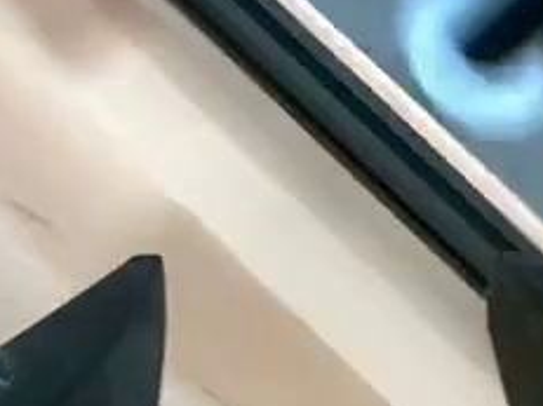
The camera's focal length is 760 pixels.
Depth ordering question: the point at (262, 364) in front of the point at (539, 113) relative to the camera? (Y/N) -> Y
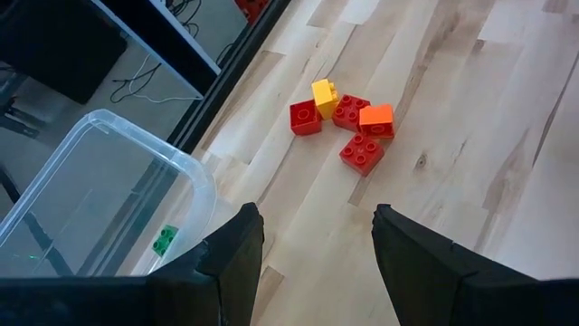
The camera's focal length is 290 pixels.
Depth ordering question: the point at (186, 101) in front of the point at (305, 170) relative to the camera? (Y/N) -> N
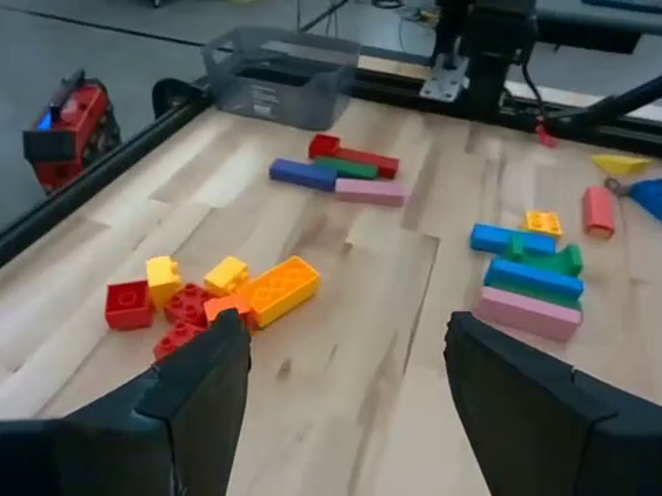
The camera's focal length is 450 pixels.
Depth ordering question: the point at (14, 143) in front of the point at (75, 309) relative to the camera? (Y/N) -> N
